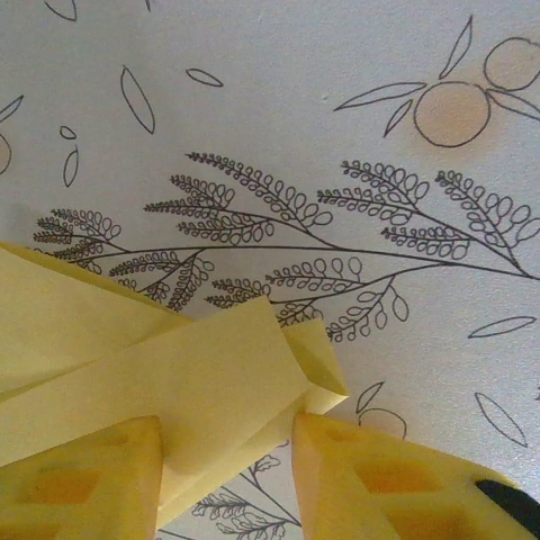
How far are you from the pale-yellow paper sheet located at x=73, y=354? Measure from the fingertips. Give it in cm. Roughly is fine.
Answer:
The fingertips are 4 cm from the pale-yellow paper sheet located at x=73, y=354.
